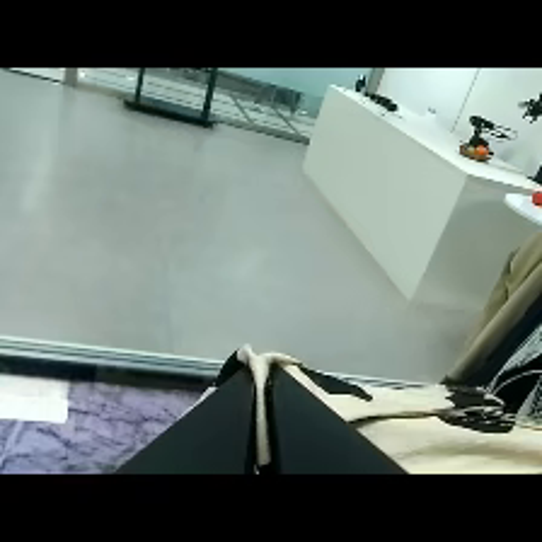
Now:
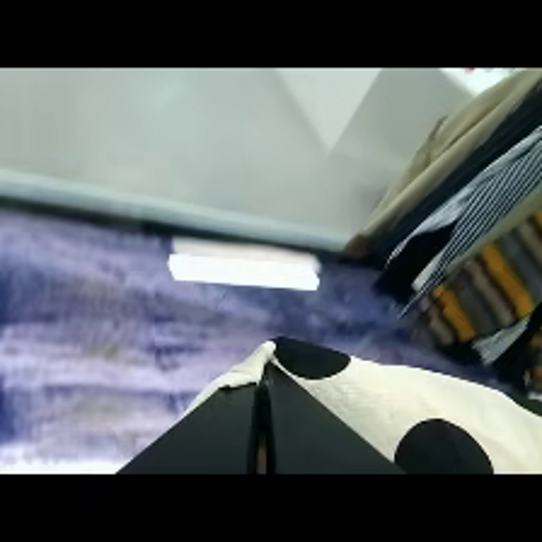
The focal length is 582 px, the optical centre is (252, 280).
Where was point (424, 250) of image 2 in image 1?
[518, 384]
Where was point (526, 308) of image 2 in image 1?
out of view
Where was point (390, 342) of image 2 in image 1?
out of view
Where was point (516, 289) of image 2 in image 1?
out of view
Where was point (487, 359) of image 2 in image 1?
out of view
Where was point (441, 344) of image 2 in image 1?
out of view
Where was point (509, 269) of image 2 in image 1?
out of view
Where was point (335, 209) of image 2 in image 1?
[420, 352]
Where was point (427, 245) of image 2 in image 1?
[520, 379]
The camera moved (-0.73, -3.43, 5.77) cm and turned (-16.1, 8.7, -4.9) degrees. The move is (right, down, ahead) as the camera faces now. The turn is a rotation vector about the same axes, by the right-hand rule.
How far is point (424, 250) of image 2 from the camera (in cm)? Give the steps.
Match in image 1: (518, 384)
Lens distortion: small
Without the rotation = (518, 384) rotated by (16.1, -8.7, 4.9) degrees = (412, 235)
Parallax in y = 235 - 250 = -15 px
Pixels from centre = 235 - 280 = -45 px
Depth = (focal length × move down - pixels from centre × move ahead) / parallax = (582 × (-3.43) - (-45) × 5.77) / (-15) = (-1996.26 - (-259.65)) / (-15) = -1736.61 / (-15) = 115.8 cm
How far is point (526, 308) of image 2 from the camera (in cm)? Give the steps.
Match in image 1: out of view, so can't triangulate
Depth by eye ≈ 107.4 cm
